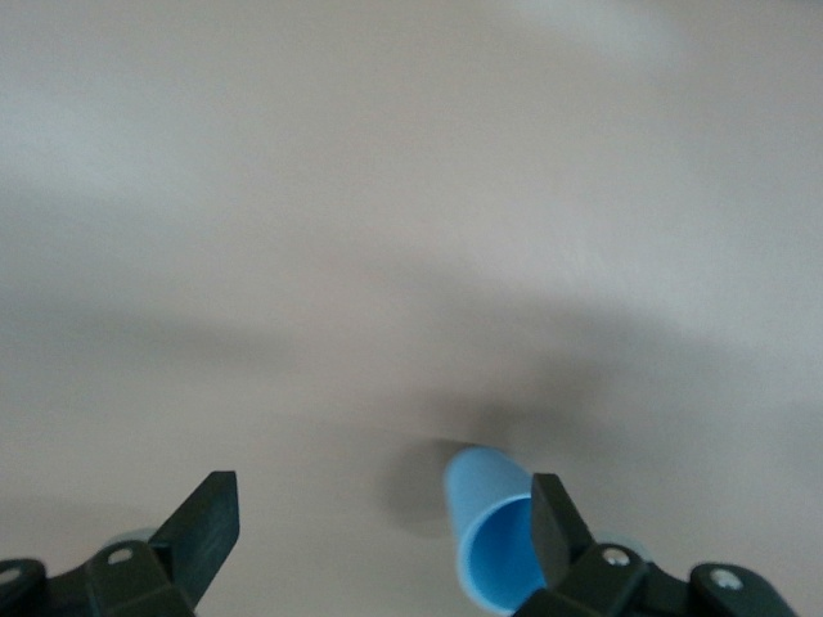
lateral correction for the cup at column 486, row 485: right
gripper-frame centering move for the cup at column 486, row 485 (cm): right by 5.6 / down by 6.3
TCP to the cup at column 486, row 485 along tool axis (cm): 15.4
